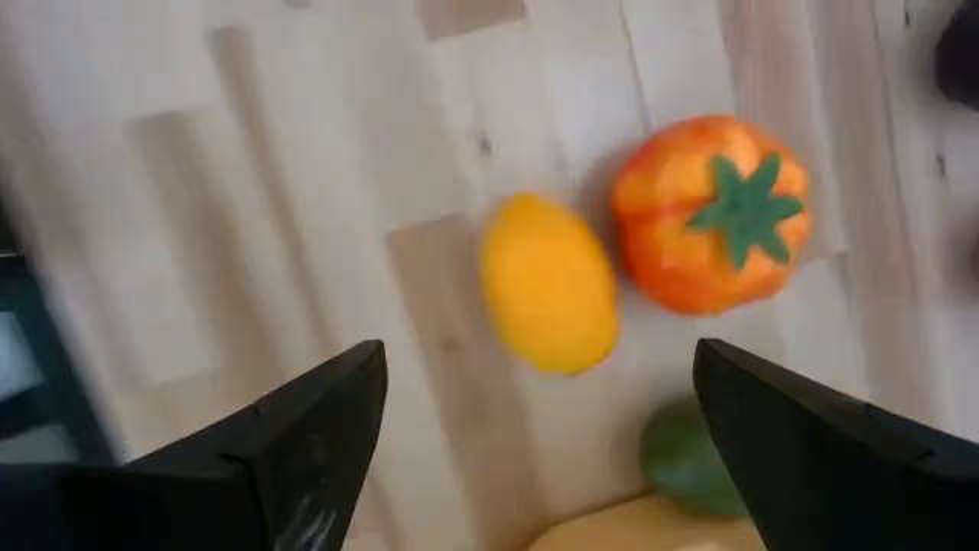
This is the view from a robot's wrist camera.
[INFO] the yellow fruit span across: 51 mm
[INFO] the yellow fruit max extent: 76 mm
